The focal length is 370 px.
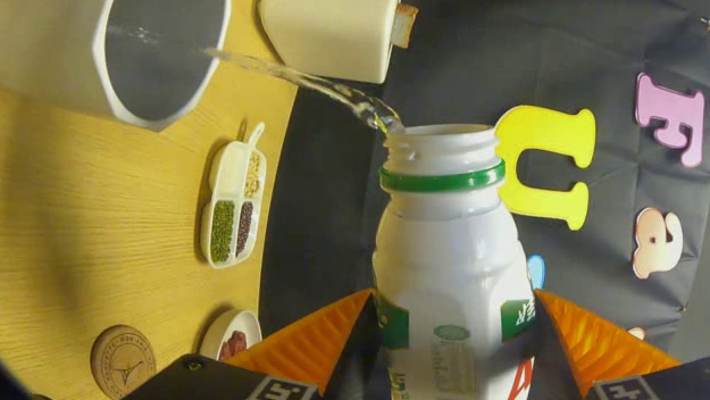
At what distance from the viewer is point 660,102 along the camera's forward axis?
0.858 m

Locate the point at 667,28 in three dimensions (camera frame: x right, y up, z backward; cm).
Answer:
(113.3, 71.8, -87.9)

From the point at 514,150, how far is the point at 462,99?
19.3 centimetres

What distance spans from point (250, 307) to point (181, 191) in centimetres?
33.1

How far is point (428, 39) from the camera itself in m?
0.857

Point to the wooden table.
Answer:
(64, 225)

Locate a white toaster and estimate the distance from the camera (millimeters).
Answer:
(335,11), 387 millimeters

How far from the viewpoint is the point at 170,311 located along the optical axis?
1.084 ft

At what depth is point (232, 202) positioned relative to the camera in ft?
1.480

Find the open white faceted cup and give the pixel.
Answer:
[115, 27]

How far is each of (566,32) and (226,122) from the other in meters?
1.010

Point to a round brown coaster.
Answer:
(123, 361)

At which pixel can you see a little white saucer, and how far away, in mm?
(231, 335), 455 mm

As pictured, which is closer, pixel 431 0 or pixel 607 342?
pixel 607 342

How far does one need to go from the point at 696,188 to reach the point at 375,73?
3.716 feet

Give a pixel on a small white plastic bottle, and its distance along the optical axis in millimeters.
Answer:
(450,271), 103 millimeters

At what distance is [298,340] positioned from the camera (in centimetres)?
11.5

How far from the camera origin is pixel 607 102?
0.858 m

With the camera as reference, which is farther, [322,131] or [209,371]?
[322,131]

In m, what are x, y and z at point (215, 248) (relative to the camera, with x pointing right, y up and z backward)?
(-0.167, -0.068, -0.416)

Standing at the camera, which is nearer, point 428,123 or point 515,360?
point 515,360

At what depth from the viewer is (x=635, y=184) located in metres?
0.839

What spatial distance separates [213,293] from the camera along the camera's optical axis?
44.5 centimetres
